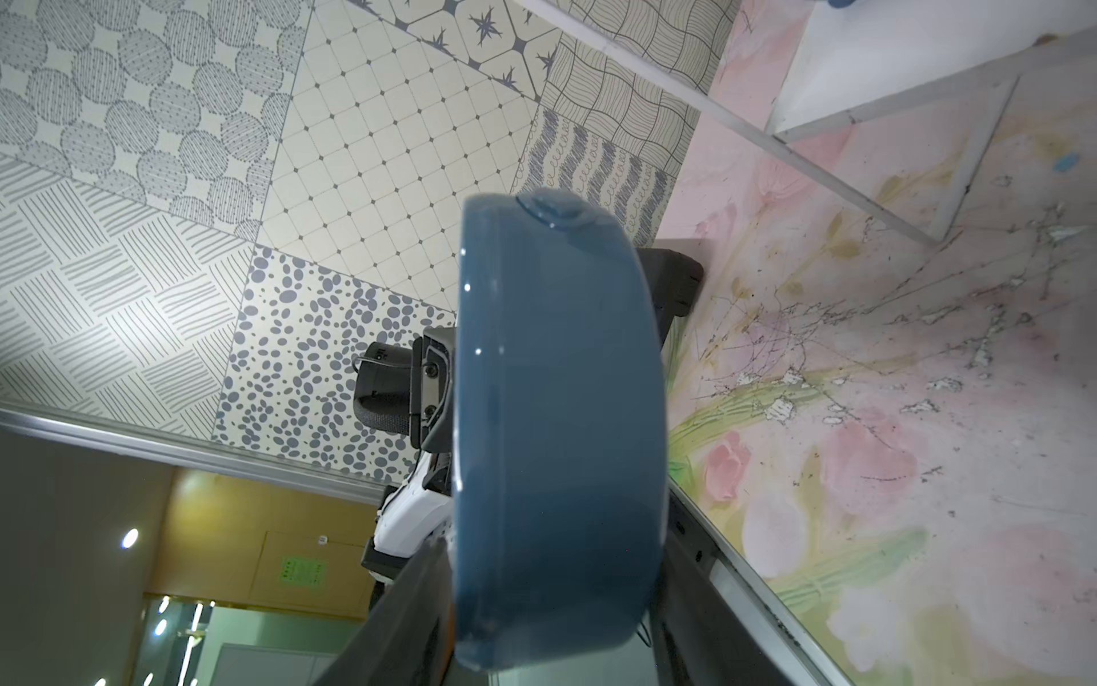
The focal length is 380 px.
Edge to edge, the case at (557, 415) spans 4.2 centimeters.
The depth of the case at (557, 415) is 7.3 centimeters.
